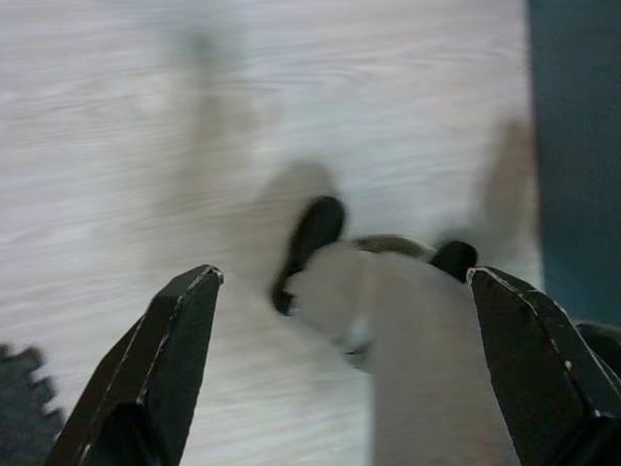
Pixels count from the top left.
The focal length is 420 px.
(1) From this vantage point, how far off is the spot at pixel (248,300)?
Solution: 27.1 inches.
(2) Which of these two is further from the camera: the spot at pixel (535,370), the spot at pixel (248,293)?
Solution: The spot at pixel (248,293).
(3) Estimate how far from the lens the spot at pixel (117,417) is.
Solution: 2.6 inches.
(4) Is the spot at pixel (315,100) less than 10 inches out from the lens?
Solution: No.
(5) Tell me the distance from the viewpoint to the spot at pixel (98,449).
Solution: 2.4 inches.
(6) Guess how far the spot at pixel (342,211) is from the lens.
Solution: 25.0 inches.
